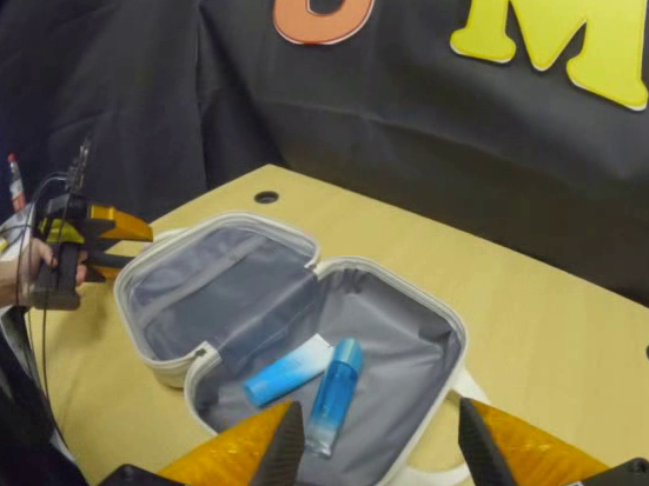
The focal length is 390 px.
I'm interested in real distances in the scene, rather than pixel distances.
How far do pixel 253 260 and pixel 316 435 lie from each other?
298 millimetres

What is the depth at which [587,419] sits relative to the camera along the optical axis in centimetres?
33.4

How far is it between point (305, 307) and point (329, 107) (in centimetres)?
53.3

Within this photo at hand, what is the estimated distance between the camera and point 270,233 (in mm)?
576

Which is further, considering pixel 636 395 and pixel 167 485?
pixel 636 395

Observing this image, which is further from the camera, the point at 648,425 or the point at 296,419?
the point at 648,425

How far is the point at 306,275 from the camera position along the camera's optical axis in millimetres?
405

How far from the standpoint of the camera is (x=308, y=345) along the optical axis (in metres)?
0.39

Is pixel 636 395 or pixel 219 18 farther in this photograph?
pixel 219 18

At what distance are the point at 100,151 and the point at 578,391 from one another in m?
1.19

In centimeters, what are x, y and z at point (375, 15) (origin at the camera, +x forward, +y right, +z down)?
(62.3, 7.9, -50.0)

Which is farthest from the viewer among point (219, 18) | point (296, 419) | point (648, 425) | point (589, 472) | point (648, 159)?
point (219, 18)

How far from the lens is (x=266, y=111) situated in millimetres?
789

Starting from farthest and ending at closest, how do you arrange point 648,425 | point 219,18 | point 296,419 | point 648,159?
1. point 219,18
2. point 648,159
3. point 648,425
4. point 296,419

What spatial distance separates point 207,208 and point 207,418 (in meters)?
0.53

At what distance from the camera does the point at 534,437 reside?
0.10 metres

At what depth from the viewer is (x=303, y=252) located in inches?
21.35

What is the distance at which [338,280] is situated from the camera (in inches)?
17.58

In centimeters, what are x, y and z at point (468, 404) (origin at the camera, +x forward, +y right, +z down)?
(12.8, 5.4, 6.9)

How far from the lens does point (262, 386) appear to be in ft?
1.06

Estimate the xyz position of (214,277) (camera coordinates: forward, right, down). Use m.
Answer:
(0.497, -0.145, 0.048)

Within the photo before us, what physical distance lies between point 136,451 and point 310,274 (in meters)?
0.28

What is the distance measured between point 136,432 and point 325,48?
0.77m
